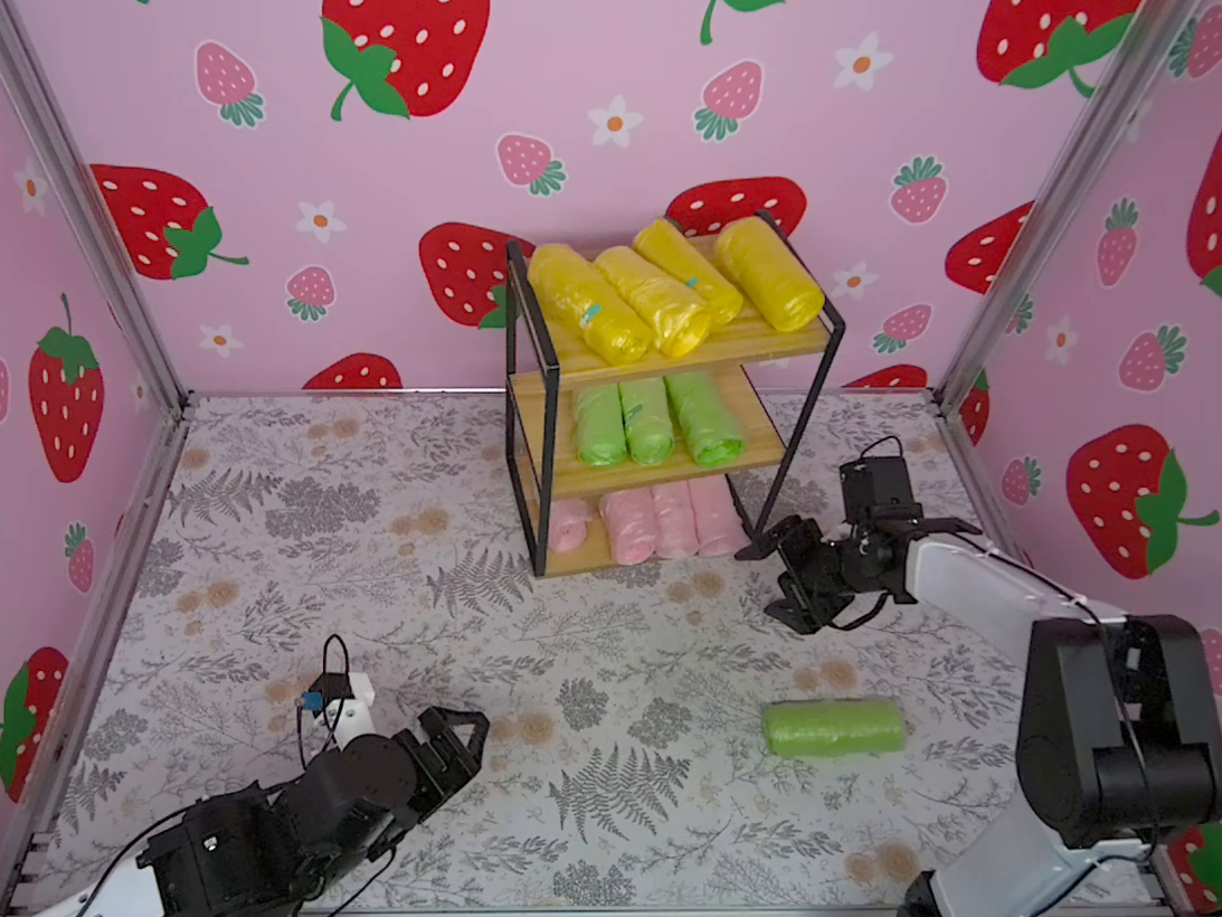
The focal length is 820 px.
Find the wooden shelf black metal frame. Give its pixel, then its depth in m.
(661, 461), 0.914 m
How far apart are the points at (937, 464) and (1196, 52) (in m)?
0.538
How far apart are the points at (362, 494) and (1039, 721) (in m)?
0.824
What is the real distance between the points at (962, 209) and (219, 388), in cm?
106.8
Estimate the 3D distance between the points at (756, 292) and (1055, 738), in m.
0.480
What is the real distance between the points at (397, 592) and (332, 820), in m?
0.485
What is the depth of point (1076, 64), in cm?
89.5
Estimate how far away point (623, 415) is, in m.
0.934
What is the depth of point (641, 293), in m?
0.782
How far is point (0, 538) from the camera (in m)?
0.860
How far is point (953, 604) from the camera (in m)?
0.636
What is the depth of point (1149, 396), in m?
0.872
